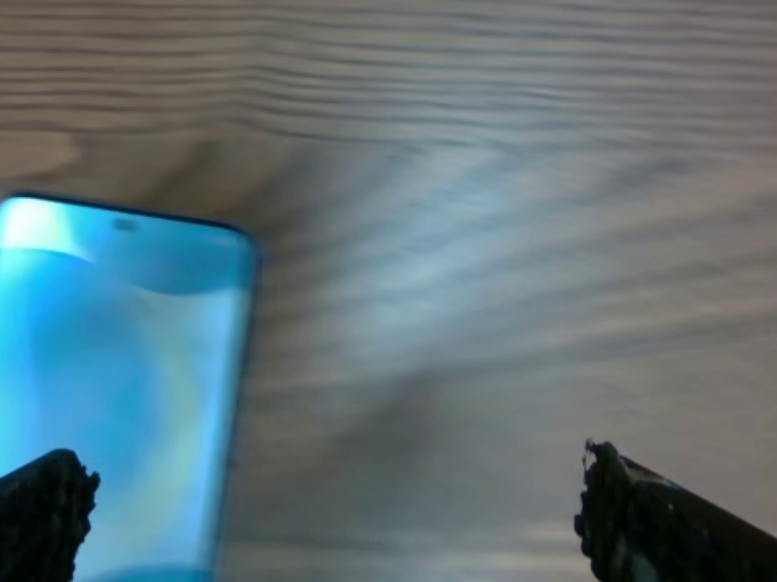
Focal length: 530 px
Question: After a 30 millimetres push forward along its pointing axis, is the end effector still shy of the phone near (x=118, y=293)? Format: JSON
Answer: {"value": true}

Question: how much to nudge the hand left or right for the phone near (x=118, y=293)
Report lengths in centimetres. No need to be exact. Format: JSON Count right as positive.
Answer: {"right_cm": -6}

